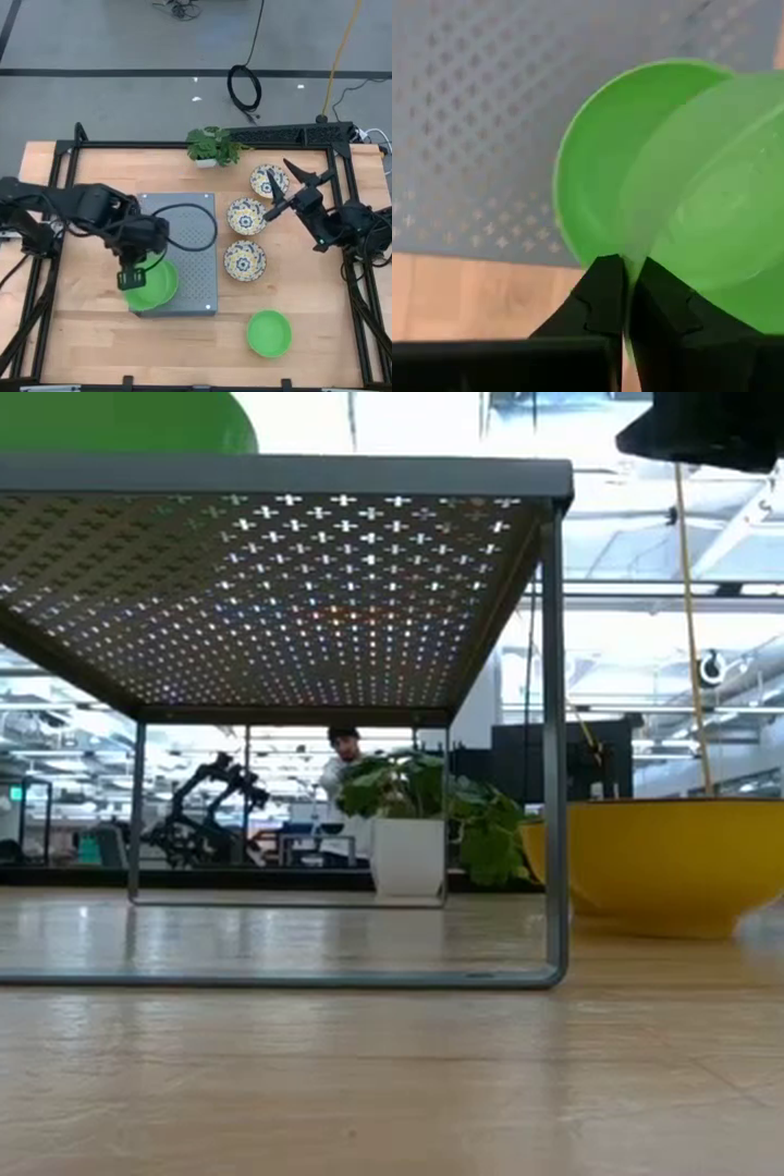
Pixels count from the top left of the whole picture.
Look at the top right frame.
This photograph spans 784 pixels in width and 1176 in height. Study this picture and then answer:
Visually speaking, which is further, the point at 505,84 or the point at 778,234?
the point at 505,84

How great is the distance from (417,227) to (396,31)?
0.149 metres

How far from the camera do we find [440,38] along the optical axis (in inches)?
9.86

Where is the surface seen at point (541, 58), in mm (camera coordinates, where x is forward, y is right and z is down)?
(267, -35, -104)

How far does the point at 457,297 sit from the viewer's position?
307mm

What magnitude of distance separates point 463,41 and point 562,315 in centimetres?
24.6

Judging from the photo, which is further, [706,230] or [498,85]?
[498,85]

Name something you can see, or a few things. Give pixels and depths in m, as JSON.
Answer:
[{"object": "plain green mini bowl", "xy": [778, 186], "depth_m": 0.142}]

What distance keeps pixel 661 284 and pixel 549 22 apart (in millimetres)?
244

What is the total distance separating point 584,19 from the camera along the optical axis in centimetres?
26.8

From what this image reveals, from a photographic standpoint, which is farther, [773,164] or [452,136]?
[452,136]

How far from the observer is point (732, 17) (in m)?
0.285

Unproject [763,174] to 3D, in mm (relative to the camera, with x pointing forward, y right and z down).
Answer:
(138, 69, -8)

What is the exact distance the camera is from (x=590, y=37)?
271mm

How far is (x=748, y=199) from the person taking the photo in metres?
0.142

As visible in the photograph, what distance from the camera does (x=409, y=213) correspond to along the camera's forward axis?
284 mm

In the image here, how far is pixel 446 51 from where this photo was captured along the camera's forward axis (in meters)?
0.252

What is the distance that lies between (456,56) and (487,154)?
7.4cm
